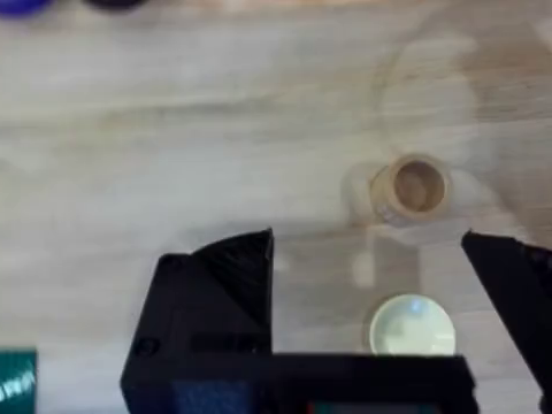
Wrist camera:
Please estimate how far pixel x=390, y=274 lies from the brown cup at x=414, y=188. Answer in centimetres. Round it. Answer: Roughly 9 cm.
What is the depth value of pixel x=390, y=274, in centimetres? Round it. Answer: Roughly 40 cm.
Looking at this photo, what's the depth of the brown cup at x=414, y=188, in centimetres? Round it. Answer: Roughly 40 cm.
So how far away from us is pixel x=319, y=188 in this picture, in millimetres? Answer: Roughly 415 mm.
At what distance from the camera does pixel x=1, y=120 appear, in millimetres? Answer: Roughly 419 mm.
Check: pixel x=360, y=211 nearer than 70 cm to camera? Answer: Yes.
